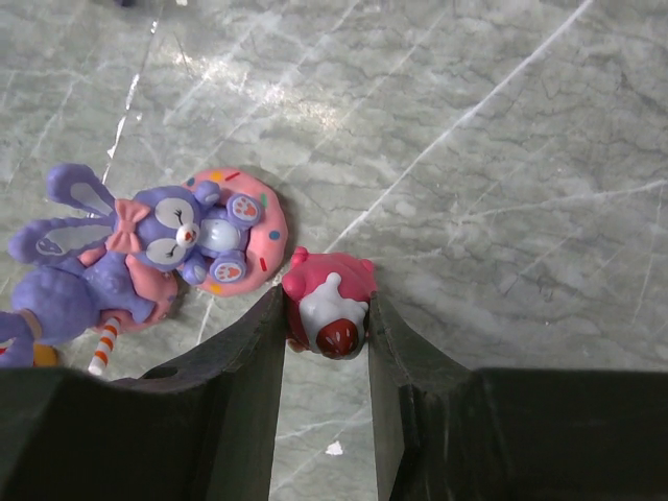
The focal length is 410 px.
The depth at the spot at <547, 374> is 0.03 meters.
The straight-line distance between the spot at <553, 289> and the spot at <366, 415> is 0.19 meters.
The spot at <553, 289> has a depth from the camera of 0.20 meters.
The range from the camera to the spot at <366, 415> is 0.03 meters.
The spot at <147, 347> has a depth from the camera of 0.23 meters.
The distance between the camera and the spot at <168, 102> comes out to 0.21 meters.
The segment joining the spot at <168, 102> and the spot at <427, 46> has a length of 0.13 meters.
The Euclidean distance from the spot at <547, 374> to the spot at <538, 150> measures 0.18 meters.
